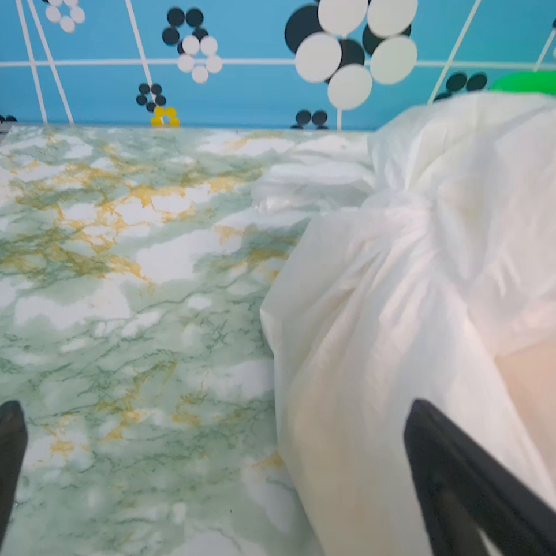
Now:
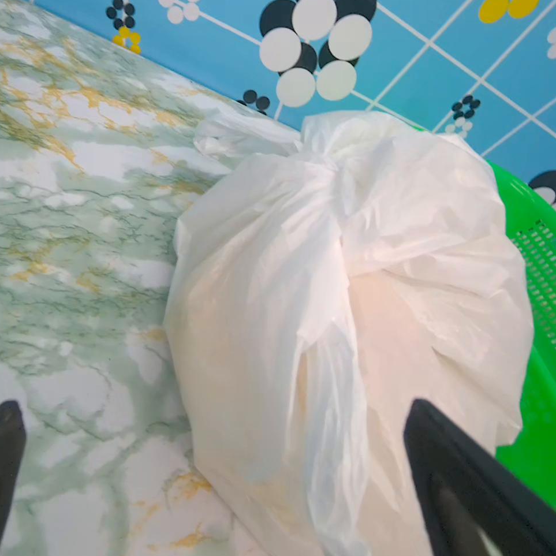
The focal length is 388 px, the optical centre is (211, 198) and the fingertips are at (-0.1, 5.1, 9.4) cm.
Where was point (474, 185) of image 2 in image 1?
out of view
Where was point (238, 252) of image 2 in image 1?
[338, 356]
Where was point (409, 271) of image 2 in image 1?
out of view
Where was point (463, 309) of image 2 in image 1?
out of view
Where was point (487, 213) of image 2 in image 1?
out of view
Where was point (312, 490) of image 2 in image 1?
out of view
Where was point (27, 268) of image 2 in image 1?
[120, 421]
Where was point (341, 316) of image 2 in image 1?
[506, 432]
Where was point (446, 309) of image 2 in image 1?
out of view
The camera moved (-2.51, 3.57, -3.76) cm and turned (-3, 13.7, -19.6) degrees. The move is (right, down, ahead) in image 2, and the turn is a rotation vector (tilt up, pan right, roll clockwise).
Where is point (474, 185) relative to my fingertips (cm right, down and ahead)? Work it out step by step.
Match in image 1: out of view, so can't triangulate
Estimated depth ≈ 20.8 cm
Right of the camera = (x - centre x) * depth / focal length = (474 - 211) * 20.8 / 388 = 14.1 cm
Down from the camera = (y - centre y) * depth / focal length = (185 - 198) * 20.8 / 388 = -0.7 cm
From the fingertips = (right, down, depth) - fingertips = (14.1, -0.7, 20.8) - (-0.1, 5.1, 9.4) = (14.2, -5.8, 11.4) cm
Between the fingers? no
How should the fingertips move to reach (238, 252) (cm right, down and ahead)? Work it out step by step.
Match in image 1: (338, 356)
Lens distortion: small
With the camera's turn undone = (338, 356) rotated by (3, -13.7, 19.6) degrees = (188, 345)
Shift in y = 345 - 252 = 93 px
Pixels from centre = 345 - 198 = 147 px
Depth = (focal length * move down - pixels from centre * move ahead) / shift = (388 * 3.57 - 147 * (-3.76)) / 93 = (1385.16 - (-552.72)) / 93 = 1937.88 / 93 = 20.8 cm
Right of the camera ≈ 1.5 cm
Down from the camera ≈ 2.7 cm
From the fingertips = (right, down, depth) - fingertips = (1.5, 2.7, 20.8) - (-0.1, 5.1, 9.4) = (1.6, -2.4, 11.4) cm
Between the fingers? no
